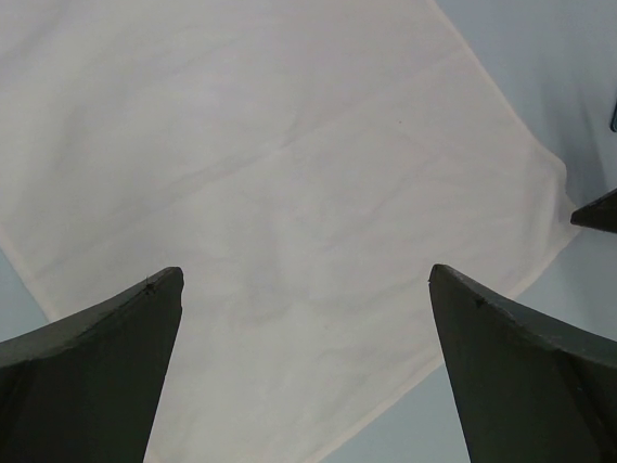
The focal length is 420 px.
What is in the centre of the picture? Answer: It is a piece of white cloth lying spread out.
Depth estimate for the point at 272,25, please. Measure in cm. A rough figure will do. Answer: 41
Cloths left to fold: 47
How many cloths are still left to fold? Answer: 47 cloths
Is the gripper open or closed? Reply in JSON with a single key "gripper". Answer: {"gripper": "open"}
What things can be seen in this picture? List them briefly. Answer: White cloth, grey-blue surface, two dark gripper fingers, dark pointed object, small dark object
